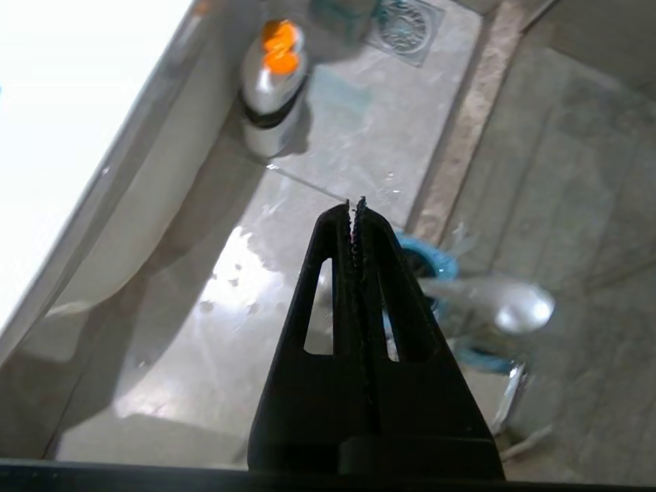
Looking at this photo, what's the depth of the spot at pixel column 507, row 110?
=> 679 millimeters
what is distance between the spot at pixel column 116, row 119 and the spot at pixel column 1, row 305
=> 116 millimeters
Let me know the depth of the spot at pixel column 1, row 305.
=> 229 millimeters
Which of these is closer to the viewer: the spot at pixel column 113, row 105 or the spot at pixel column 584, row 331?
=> the spot at pixel column 113, row 105
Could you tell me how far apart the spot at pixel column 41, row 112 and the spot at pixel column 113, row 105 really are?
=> 38 millimeters
